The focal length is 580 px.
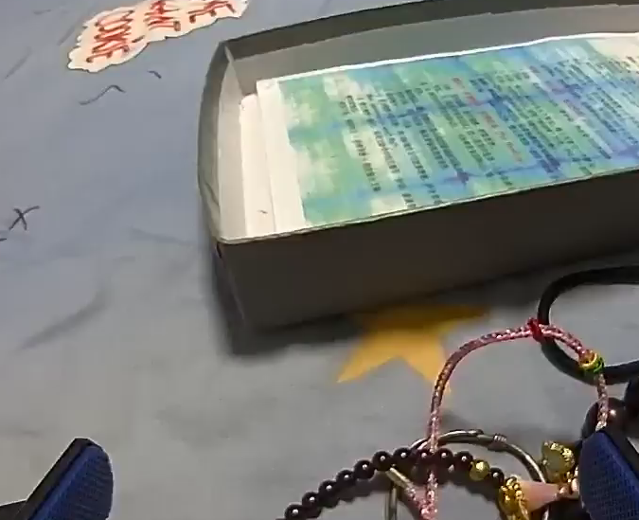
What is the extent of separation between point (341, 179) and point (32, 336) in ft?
0.45

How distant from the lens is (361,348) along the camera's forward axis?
181 millimetres

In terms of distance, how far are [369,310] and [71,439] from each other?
0.343 ft

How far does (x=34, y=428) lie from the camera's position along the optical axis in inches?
6.55

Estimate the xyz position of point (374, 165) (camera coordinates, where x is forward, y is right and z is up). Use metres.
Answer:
(0.247, 0.023, 0.041)

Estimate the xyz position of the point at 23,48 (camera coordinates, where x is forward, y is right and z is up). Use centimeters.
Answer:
(46.0, -27.2, 19.4)

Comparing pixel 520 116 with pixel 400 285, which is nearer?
pixel 400 285

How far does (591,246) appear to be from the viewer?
182mm

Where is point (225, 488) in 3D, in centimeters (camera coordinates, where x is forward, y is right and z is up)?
(15.7, -2.7, -6.5)

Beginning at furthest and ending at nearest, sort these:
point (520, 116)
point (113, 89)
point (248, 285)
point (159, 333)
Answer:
point (113, 89)
point (520, 116)
point (159, 333)
point (248, 285)

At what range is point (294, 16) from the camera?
41.1 cm

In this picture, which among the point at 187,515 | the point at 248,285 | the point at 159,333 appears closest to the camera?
the point at 187,515

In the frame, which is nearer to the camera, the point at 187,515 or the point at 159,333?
the point at 187,515

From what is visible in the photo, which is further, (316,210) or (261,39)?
(261,39)

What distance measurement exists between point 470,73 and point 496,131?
2.56 inches

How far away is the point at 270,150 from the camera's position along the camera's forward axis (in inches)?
10.64

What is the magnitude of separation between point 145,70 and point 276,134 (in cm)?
15.0

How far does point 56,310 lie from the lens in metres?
0.20

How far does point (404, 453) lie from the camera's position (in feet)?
0.51

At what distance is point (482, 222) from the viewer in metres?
0.17

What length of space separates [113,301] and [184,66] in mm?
218

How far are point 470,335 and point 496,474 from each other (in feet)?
0.15

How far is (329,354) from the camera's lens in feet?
0.59
